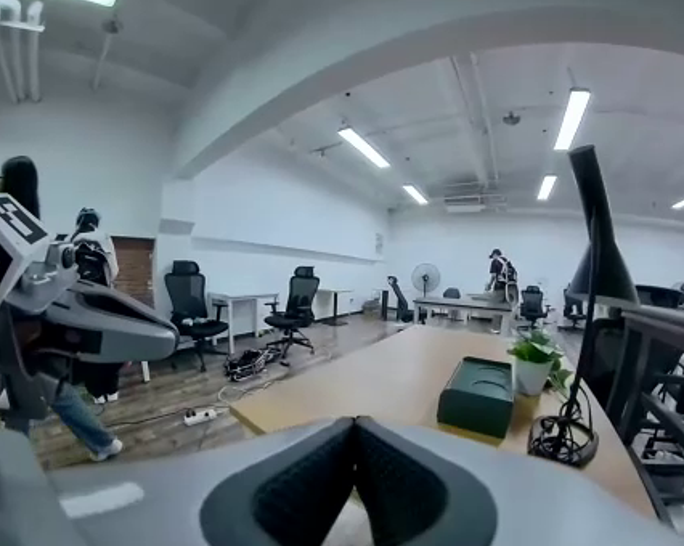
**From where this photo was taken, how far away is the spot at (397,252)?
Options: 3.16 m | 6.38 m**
6.38 m

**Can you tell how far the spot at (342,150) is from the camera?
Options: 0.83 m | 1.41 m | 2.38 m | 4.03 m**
4.03 m

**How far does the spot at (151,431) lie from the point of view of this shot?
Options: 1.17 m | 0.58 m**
1.17 m

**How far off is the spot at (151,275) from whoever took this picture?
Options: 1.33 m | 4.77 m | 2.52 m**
2.52 m

